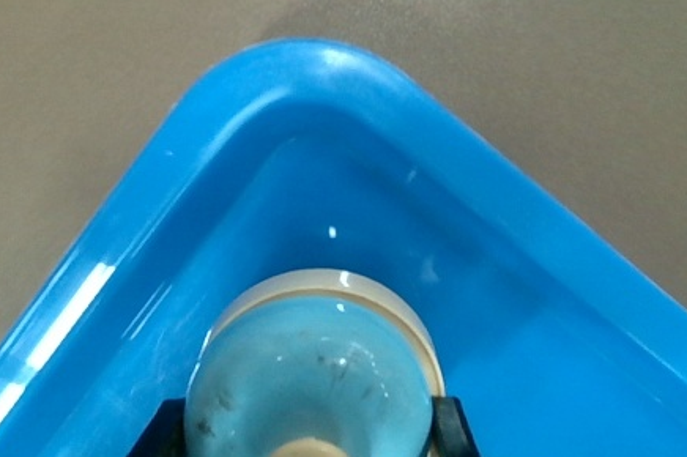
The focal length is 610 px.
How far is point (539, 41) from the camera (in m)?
0.17
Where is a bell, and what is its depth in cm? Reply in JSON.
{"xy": [317, 413], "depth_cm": 12.1}
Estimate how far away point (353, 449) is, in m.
0.12
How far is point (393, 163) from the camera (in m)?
0.16
